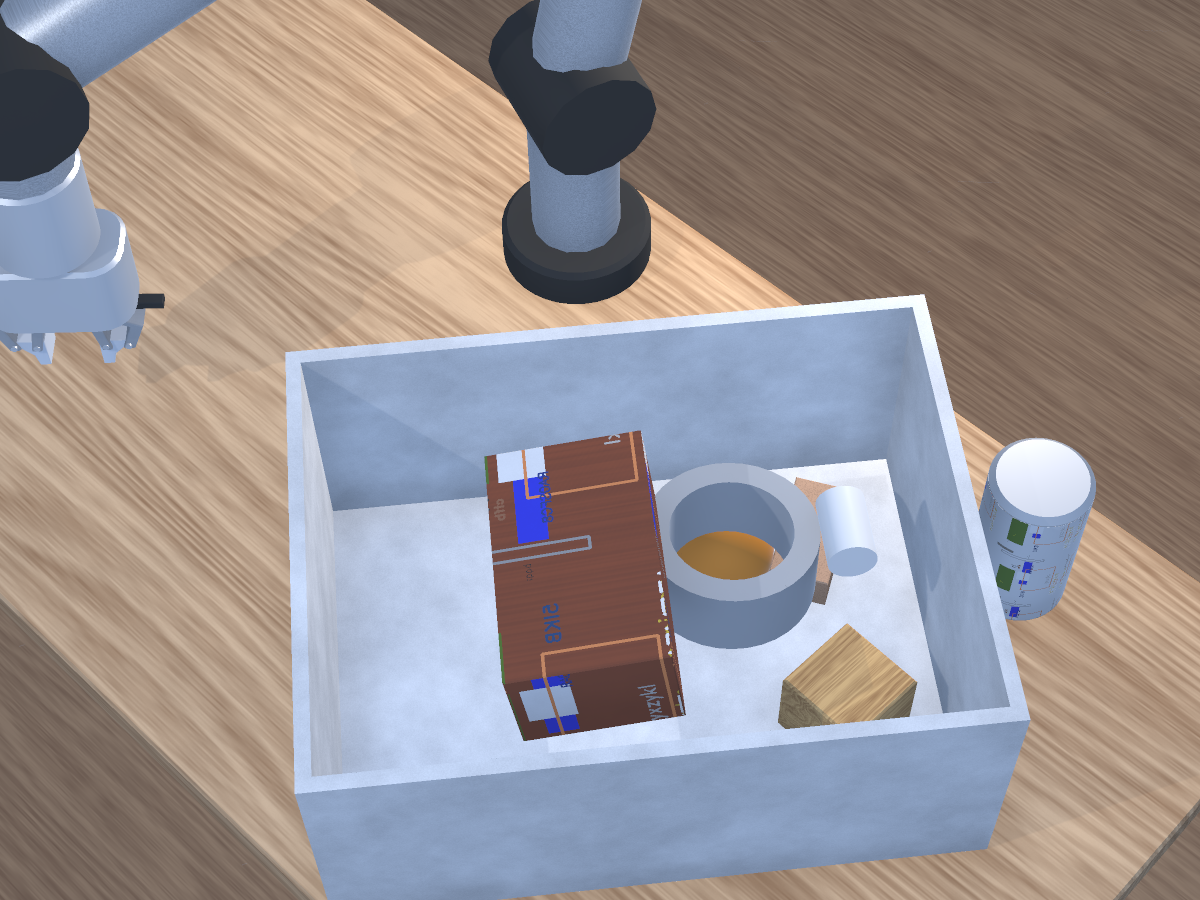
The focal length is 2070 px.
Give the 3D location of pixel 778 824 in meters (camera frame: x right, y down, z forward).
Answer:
(0.104, 0.218, 1.204)

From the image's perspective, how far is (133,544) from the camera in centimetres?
140.1

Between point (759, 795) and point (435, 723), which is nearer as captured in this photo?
point (759, 795)

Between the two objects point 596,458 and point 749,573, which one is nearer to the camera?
point 596,458

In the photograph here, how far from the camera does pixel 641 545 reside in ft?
3.819

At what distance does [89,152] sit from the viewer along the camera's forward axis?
1.608 m

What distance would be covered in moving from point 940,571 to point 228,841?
3.064 ft

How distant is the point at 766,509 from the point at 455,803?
0.282m

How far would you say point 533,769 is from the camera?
3.653 feet

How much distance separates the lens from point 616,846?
47.47 inches

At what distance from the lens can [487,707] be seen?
4.340 feet

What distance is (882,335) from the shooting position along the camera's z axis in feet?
4.306

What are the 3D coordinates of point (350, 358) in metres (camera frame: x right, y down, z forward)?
(-0.154, -0.056, 1.275)

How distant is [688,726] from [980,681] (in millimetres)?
204

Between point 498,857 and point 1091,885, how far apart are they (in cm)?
36.1

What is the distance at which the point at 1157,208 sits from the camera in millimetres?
2403

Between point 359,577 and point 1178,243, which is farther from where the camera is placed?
point 1178,243
